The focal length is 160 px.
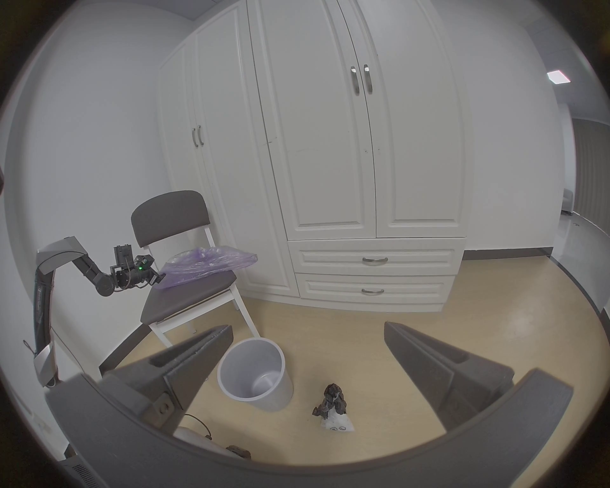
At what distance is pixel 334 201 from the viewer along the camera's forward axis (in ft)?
2.084

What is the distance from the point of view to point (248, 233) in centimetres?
84.0

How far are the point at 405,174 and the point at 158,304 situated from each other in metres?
0.988

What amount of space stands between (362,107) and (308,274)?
0.755 m

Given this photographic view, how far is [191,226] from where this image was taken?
723 millimetres

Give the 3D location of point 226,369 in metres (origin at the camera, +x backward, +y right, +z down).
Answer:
(-0.445, -0.266, 0.425)

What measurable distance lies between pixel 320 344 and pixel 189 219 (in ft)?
2.902

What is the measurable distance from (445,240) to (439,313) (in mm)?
447

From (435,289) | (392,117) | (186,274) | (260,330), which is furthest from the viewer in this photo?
(260,330)

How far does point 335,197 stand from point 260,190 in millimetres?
333

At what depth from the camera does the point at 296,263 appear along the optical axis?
0.826 m

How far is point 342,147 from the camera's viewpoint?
21.07 inches

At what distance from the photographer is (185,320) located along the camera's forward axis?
1.567ft

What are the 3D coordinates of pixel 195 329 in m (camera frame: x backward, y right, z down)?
(-0.853, -0.691, 0.538)

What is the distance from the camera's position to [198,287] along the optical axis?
1.717ft

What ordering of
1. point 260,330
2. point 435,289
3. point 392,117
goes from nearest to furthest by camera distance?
point 392,117
point 435,289
point 260,330

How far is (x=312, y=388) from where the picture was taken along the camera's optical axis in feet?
1.721

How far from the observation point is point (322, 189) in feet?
2.065

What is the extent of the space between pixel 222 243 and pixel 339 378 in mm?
925

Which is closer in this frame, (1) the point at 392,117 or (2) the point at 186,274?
(1) the point at 392,117

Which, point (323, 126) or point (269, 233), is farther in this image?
point (269, 233)

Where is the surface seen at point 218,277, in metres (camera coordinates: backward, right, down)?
(-0.571, -0.323, 0.122)

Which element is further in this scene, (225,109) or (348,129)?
(225,109)
